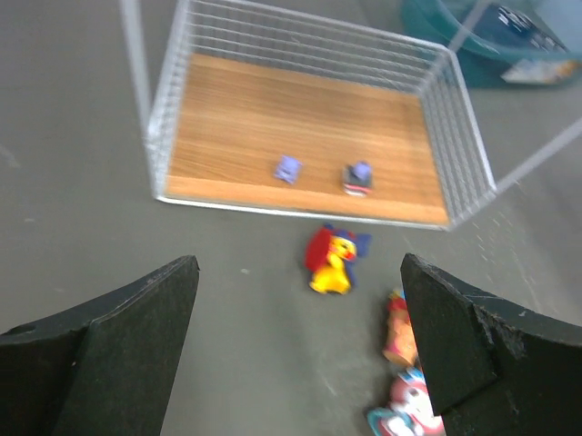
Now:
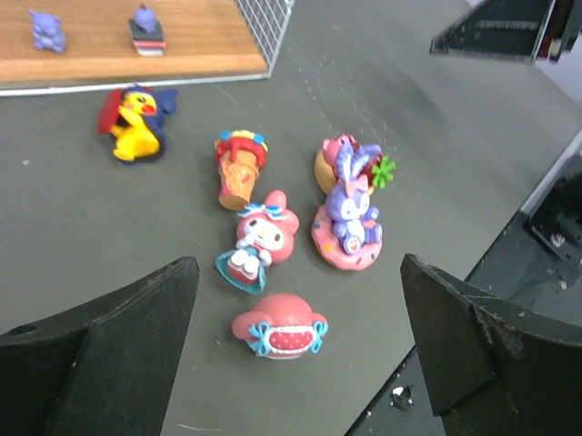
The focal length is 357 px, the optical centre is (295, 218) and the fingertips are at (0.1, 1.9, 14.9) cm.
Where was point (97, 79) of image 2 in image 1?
[311, 210]
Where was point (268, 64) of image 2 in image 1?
[451, 218]
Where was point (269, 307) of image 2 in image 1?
out of view
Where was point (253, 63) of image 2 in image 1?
[436, 215]
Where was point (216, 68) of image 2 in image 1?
[404, 215]
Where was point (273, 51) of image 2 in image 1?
[462, 210]
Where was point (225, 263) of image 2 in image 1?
[379, 422]
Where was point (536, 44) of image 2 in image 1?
out of view
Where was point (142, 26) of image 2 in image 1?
[356, 175]
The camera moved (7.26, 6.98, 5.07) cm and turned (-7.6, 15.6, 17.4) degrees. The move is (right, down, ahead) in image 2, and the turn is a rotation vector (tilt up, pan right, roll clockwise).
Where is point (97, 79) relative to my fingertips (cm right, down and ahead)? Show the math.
Match in image 1: (311, 210)
Lens distortion: small
Corrected for the turn = (311, 210) rotated by (7.6, -15.6, -17.4) degrees = (203, 172)
Parallax in x = 203 - 97 = 106 px
Pixels from centre = 203 - 295 = -92 px
Depth = (focal length × move right - pixels from centre × move ahead) / parallax = (357 × 7.26 - (-92) × 5.07) / 106 = (2591.82 - (-466.44)) / 106 = 3058.26 / 106 = 28.9 cm
Right of the camera ≈ -16.3 cm
Down from the camera ≈ -11.5 cm
Offset = (right, down, depth) - fingertips = (-16.3, -11.5, 28.9) - (0.1, 1.9, 14.9) = (-16.4, -13.4, 14.0) cm
Between the fingers? no
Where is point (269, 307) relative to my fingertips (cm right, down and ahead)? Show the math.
Match in image 1: out of view, so can't triangulate
Depth ≈ 21.3 cm
Right of the camera = (x - centre x) × depth / focal length = (269 - 295) × 21.3 / 357 = -1.6 cm
Down from the camera = (y - centre y) × depth / focal length = (307 - 218) × 21.3 / 357 = 5.3 cm
Offset = (right, down, depth) - fingertips = (-1.6, 5.3, 21.3) - (0.1, 1.9, 14.9) = (-1.7, 3.4, 6.4) cm
Between the fingers? no
